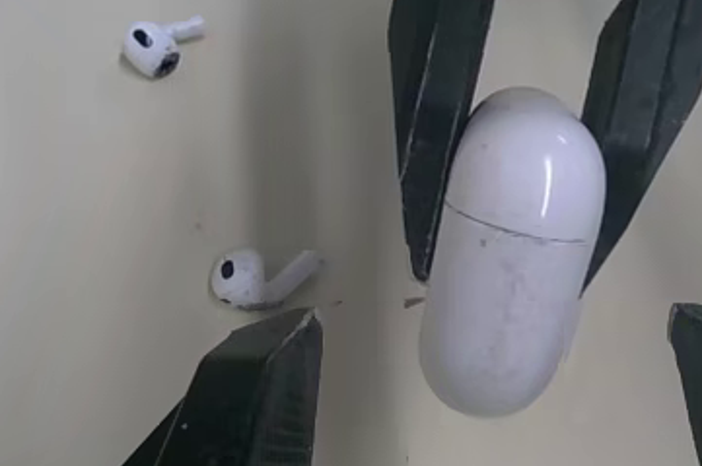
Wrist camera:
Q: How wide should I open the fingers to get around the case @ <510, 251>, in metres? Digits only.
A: 0.019
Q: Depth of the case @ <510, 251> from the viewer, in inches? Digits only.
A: 3.5
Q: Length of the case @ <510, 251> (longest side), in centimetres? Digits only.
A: 4.2
